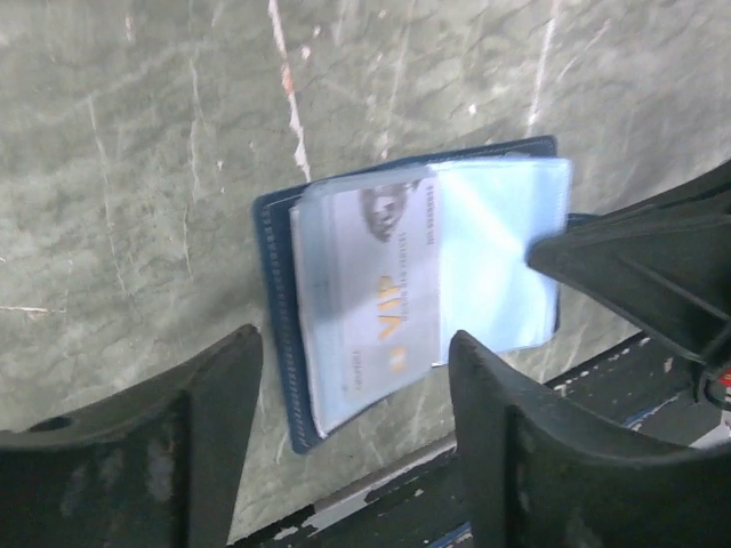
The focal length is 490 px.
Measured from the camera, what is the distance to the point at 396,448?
0.251 metres

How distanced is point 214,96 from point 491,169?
0.375ft

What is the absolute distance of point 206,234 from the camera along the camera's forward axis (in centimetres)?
18.1

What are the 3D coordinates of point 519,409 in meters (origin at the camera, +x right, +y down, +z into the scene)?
(0.026, 0.023, 0.084)

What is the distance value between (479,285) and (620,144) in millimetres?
131

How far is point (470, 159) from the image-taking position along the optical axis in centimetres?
21.7

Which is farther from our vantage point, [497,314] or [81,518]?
[497,314]

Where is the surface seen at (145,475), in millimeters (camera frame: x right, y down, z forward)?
(-33, 30, 73)

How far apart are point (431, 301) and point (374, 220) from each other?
48mm

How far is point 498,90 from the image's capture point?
0.744ft

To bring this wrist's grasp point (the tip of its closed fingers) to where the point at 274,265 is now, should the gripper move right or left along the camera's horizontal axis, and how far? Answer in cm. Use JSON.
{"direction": "left", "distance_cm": 3.2}

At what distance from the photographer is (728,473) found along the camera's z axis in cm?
3.6

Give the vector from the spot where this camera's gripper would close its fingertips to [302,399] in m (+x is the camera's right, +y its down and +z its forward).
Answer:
(-0.024, 0.035, 0.061)

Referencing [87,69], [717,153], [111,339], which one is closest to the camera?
[87,69]

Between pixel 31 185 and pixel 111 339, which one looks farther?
pixel 111 339

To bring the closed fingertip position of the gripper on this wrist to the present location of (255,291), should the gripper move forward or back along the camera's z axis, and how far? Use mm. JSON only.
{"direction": "forward", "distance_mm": 46}

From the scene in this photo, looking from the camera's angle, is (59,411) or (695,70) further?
(695,70)

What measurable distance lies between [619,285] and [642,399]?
0.185m

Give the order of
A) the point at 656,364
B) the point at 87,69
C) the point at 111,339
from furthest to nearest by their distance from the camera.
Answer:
1. the point at 656,364
2. the point at 111,339
3. the point at 87,69

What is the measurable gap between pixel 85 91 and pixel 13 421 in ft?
0.366

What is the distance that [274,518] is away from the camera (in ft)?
0.742

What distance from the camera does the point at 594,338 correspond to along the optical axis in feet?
1.005

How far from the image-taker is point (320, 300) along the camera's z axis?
0.191m

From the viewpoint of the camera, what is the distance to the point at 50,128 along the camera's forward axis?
15.2cm

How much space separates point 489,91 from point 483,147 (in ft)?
0.082

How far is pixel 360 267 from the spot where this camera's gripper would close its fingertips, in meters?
0.049

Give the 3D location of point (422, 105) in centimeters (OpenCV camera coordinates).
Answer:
(2.4, -7.2, 21.0)
